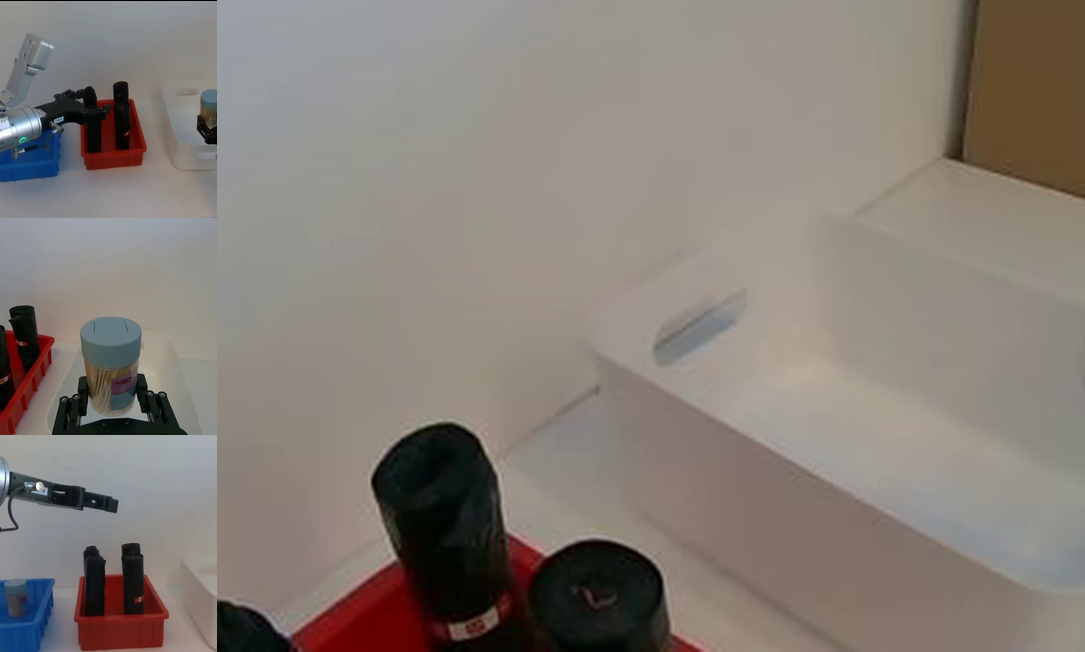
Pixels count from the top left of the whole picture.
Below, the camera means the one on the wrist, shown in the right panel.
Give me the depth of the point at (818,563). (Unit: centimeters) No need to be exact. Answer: 49 cm
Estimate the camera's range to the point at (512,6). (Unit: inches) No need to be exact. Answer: 22 in
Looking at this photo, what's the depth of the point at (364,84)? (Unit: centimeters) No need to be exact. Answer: 51 cm
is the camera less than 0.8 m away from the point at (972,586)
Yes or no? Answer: Yes
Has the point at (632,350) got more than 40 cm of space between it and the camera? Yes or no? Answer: Yes
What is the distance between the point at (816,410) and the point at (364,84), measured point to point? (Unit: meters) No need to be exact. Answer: 0.33 m
